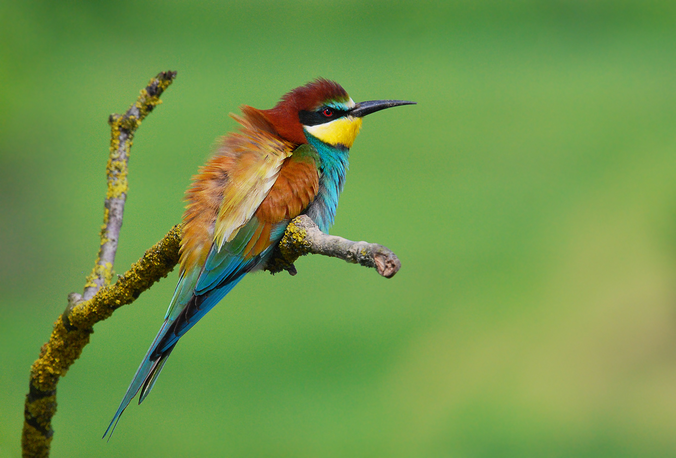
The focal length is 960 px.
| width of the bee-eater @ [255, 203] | 8.1 centimetres |
